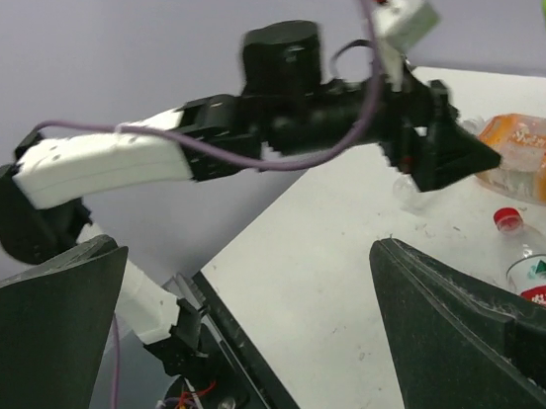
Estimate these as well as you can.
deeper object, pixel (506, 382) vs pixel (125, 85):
Pixel (125, 85)
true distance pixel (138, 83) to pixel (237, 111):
46.2 cm
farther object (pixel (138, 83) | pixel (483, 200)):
Pixel (138, 83)
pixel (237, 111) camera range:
39.3 cm
